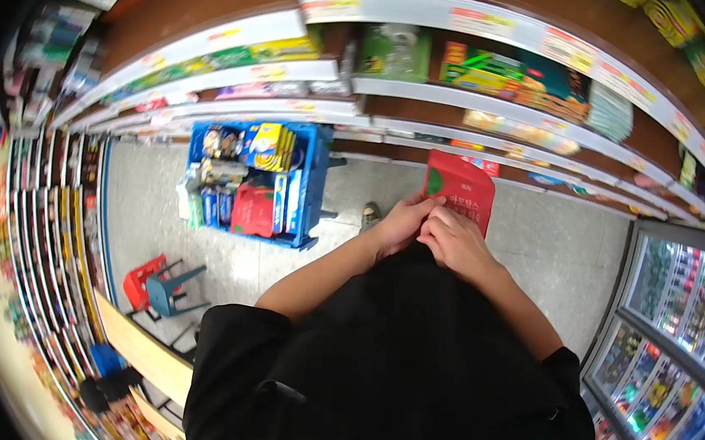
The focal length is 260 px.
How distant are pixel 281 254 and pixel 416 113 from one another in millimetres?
1356

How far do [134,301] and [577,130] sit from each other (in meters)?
3.001

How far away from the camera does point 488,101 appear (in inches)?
15.71

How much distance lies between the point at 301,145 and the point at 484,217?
2.447 feet

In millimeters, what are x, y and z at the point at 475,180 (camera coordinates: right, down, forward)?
(226, -73, 439)

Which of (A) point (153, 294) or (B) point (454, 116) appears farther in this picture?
(A) point (153, 294)

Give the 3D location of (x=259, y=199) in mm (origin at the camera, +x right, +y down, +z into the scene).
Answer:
(-328, -72, 869)

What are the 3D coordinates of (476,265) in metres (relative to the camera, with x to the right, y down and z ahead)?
(0.181, 0.067, 0.346)

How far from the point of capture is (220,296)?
2.030 metres

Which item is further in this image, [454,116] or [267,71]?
[454,116]

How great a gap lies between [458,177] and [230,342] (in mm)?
451

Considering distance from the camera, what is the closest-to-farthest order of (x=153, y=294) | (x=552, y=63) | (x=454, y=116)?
(x=552, y=63)
(x=454, y=116)
(x=153, y=294)

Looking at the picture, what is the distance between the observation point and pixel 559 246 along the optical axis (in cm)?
136.0

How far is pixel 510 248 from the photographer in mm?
1401

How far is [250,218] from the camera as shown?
848mm

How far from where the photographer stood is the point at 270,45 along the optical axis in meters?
0.340

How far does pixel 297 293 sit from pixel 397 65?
421 millimetres

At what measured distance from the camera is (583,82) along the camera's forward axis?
12.06 inches

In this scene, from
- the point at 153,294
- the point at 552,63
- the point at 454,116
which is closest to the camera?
the point at 552,63

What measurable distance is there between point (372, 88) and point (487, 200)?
0.308 metres

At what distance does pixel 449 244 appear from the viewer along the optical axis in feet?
1.169

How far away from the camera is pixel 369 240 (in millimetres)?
410
